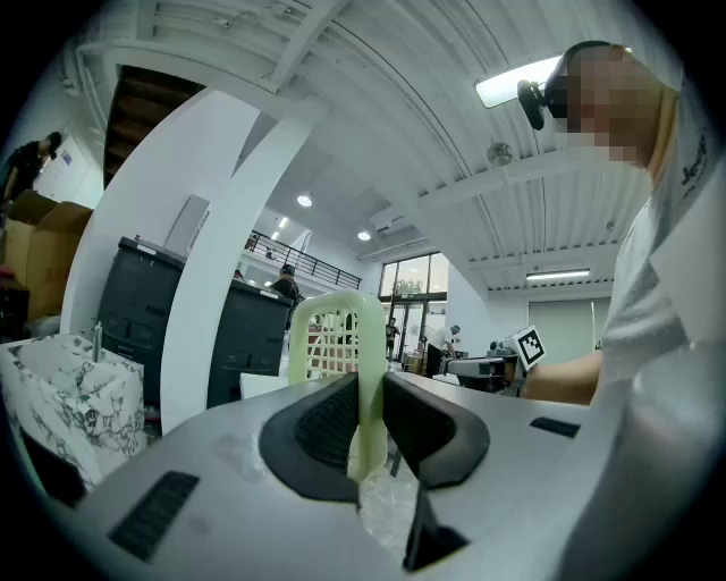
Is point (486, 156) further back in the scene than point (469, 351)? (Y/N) N
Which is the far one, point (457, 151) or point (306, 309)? Point (457, 151) is the more distant one.
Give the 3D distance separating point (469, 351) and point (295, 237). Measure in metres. My estimate is 7.17 m.
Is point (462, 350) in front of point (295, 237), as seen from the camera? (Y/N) Y
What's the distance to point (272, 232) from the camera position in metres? Somewhere near 5.85 m.
